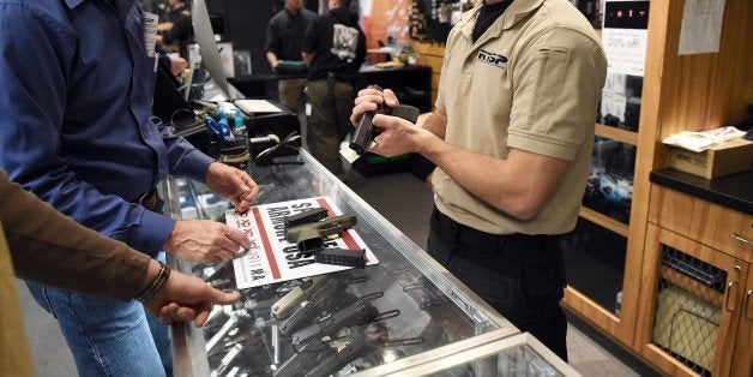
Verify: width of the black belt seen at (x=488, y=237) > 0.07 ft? yes
